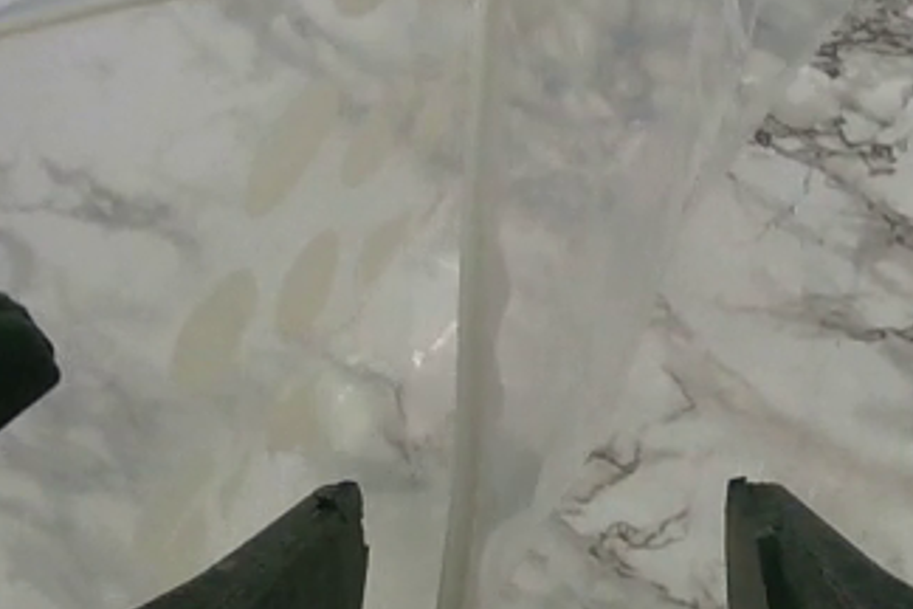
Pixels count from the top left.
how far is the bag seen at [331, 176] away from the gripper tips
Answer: I'd put it at 32.1 cm.
